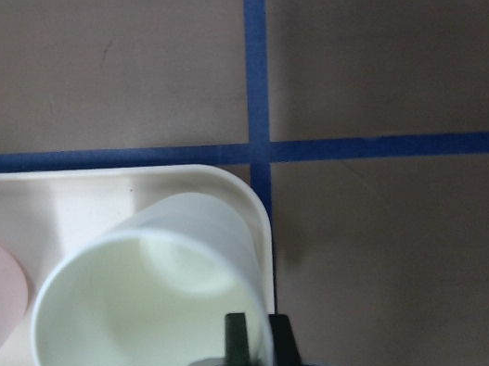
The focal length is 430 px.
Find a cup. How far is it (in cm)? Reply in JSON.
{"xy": [135, 307], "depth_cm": 20.0}
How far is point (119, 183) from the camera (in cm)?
21.0
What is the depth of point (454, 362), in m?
0.220
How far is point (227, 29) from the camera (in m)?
0.196
